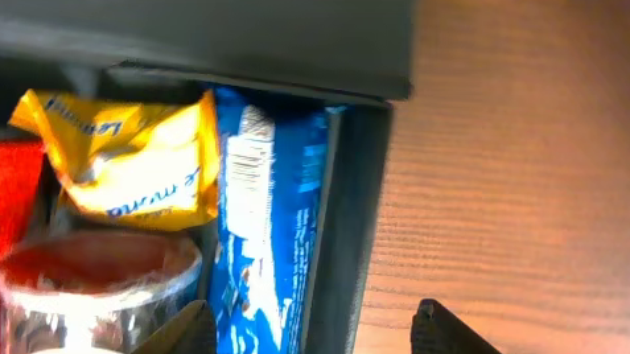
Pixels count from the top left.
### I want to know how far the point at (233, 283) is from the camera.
16.0 centimetres

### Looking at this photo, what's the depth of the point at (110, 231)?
15.8 centimetres

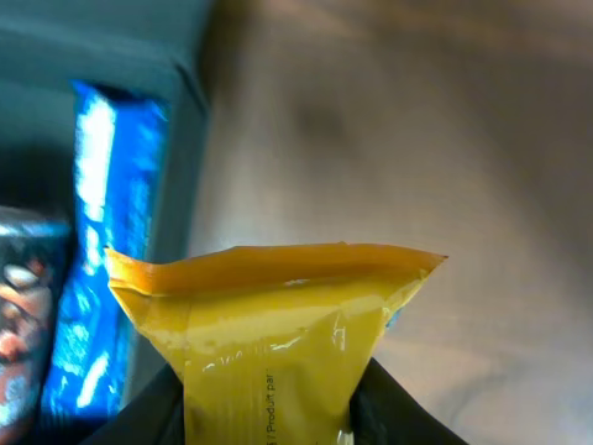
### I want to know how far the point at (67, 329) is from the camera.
17.9 centimetres

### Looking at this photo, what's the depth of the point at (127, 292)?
7.6 centimetres

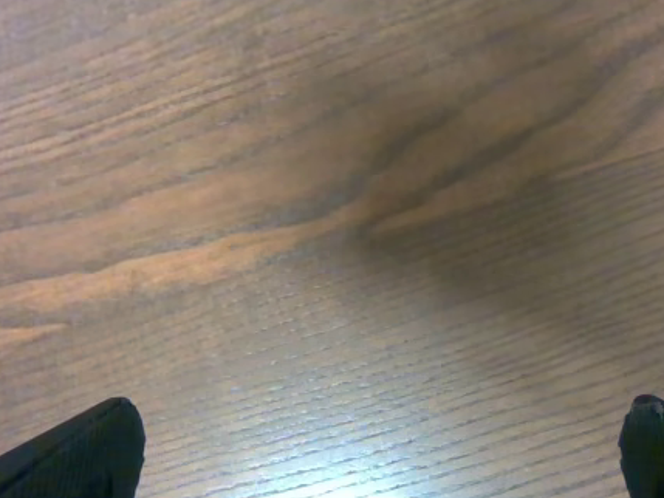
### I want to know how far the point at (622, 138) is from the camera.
18.7 centimetres

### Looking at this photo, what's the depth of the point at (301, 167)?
21.3 centimetres

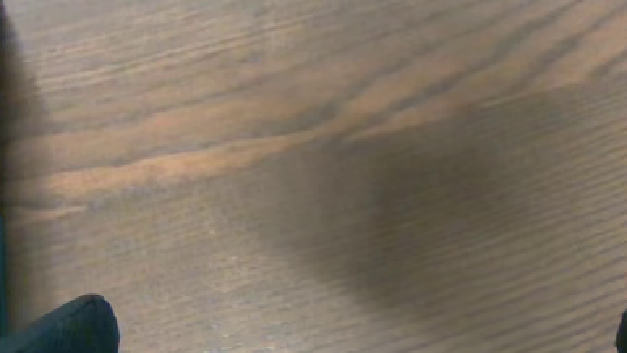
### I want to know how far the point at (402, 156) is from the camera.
27.3 centimetres

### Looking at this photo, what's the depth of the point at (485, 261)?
24.7 centimetres

